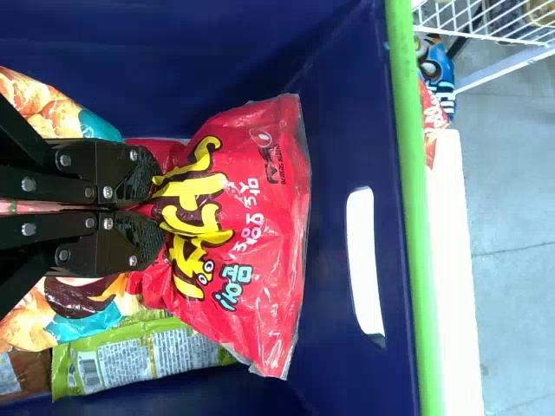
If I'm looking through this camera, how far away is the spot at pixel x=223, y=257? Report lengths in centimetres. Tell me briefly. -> Around 18.2 centimeters.
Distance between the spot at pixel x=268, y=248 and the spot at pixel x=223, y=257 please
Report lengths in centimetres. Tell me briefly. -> Best guess: 2.5 centimeters.
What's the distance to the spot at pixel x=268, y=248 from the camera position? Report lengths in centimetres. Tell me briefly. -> 18.6 centimeters or so.
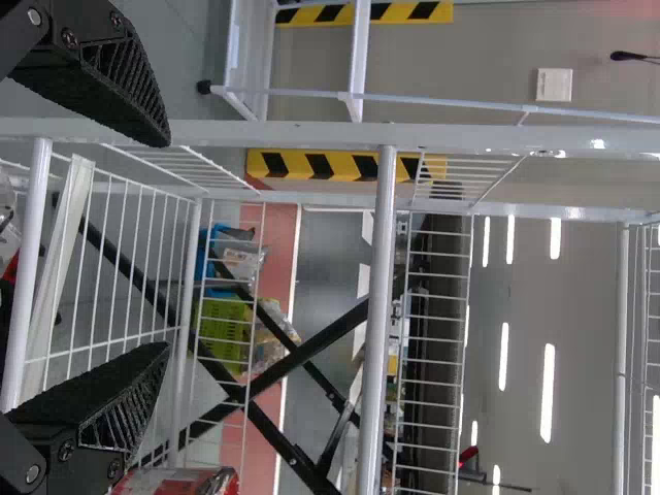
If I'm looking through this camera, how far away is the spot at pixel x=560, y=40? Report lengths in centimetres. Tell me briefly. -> Around 147.7 centimeters.
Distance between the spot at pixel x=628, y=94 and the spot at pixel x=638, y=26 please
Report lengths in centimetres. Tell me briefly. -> Best guess: 25.2 centimeters.
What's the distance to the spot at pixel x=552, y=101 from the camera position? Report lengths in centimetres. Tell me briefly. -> 145.8 centimeters or so.
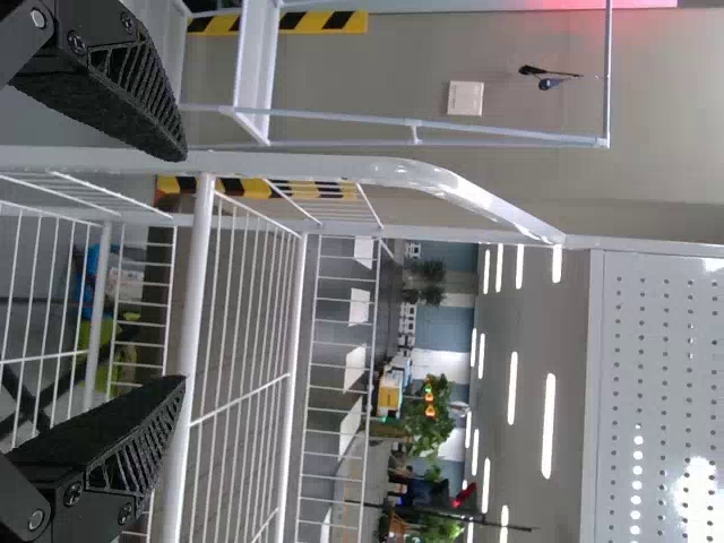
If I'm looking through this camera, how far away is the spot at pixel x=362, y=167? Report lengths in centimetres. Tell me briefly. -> Around 29.5 centimeters.
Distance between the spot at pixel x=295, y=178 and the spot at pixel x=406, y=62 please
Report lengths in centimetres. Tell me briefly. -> Best guess: 151.5 centimeters.
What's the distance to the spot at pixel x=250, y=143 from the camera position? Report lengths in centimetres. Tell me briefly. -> 167.1 centimeters or so.
